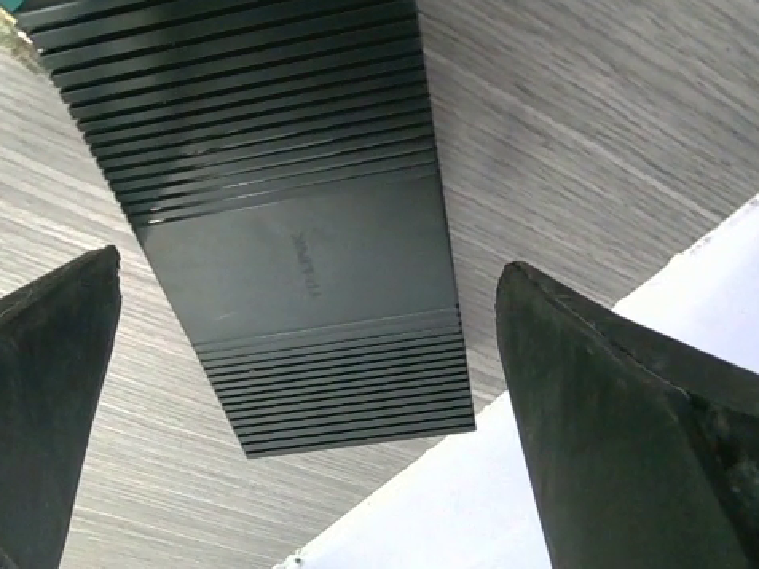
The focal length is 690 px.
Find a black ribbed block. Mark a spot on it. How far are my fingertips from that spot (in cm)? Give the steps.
Where the fingertips would meet: pixel (298, 266), depth ≈ 14.9 cm
Black ribbed block: pixel (227, 39), depth ≈ 12.3 cm
Ahead = object depth − fingertip depth = 12.3 − 14.9 = -2.6 cm
Right of the fingertips ≈ -1.2 cm
Down from the fingertips ≈ -4.3 cm
Distance = √(ahead² + right² + down²) = √((-2.6)² + (-1.2)² + (-4.3)²) = 5.2 cm
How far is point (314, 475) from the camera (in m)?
0.264
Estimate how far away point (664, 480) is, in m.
0.076
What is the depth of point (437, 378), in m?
0.182
